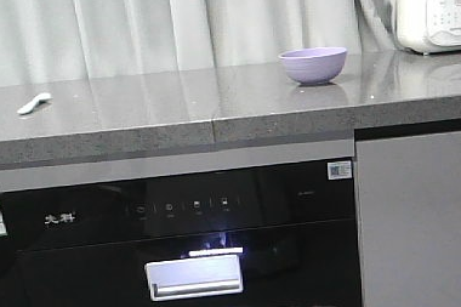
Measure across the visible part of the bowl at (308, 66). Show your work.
True span ≈ 11.1 cm
Edges: (284, 66), (342, 66)
Apparent span = 342 − 284 = 58 px
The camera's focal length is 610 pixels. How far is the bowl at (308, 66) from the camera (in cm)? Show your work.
Distance = focal length × true span ÷ apparent span = 610 × 11.1 ÷ 58 = 116.7 cm
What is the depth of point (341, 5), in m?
1.54
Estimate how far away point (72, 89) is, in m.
1.43
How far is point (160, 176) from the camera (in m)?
1.02
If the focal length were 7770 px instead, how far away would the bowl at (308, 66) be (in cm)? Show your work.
Distance = focal length × true span ÷ apparent span = 7770 × 11.1 ÷ 58 = 1487.0 cm
